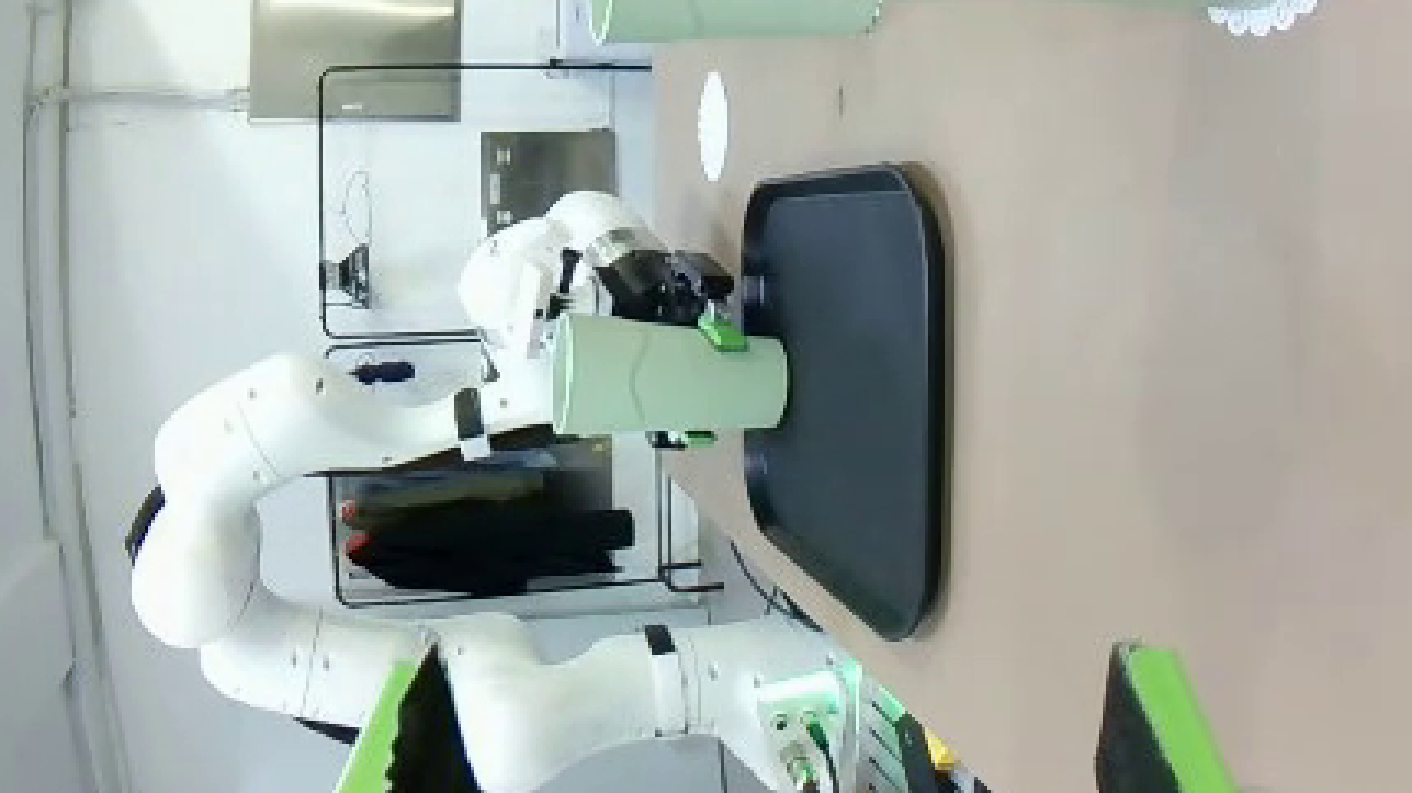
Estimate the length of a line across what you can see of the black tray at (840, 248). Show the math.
Actual size: about 26.4 cm
Edge pixels: (842, 172), (842, 603)
Apparent size = 603 - 172 = 431 px
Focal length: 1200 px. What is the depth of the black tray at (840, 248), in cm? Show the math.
Depth = focal length * actual size / apparent size = 1200 * 26.4 / 431 = 73.5 cm
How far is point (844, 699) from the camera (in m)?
1.126
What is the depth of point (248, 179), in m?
4.155
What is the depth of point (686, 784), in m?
4.589
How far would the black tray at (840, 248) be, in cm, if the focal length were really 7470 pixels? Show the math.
Depth = focal length * actual size / apparent size = 7470 * 26.4 / 431 = 457.6 cm
